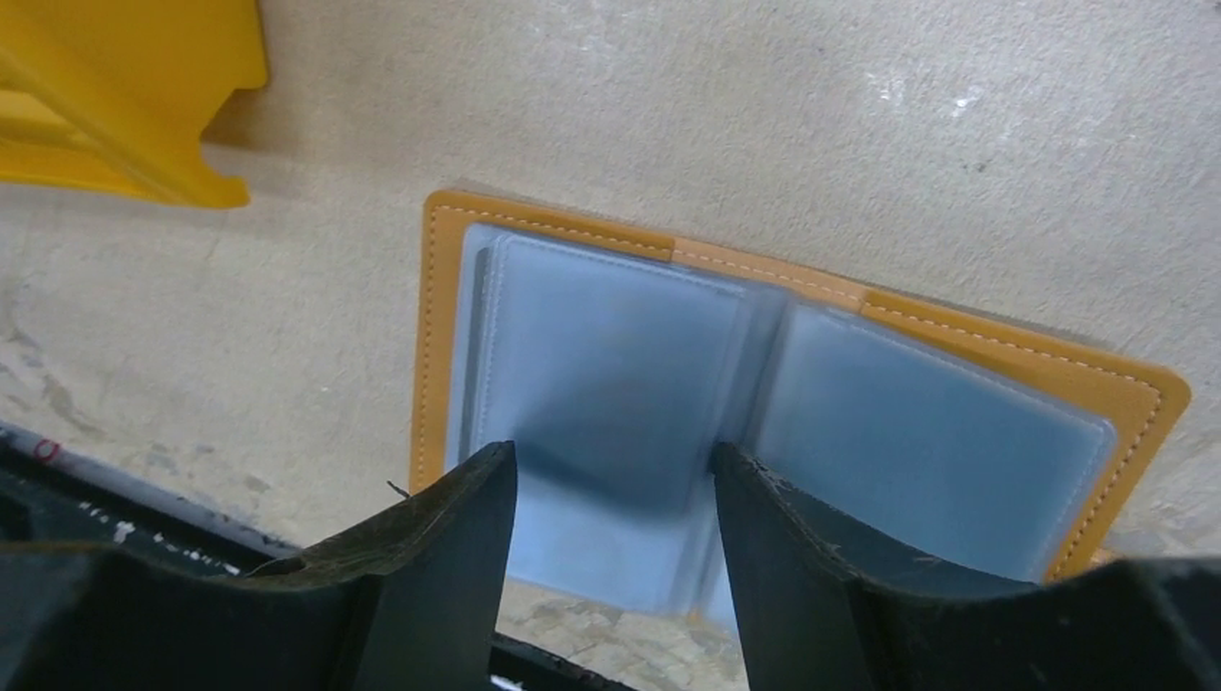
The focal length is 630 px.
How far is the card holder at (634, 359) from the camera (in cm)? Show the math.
Real size ≈ 14.6 cm
Opposite edges: (452, 394), (1067, 523)
Size in pixels = √((1067 - 452)² + (523 - 394)²) = 628 px
Distance from the camera = focal length × real size / size in pixels = 630 × 14.6 / 628 = 14.6 cm
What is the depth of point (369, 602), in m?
0.061
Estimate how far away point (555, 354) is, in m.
0.147
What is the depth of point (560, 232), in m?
0.144
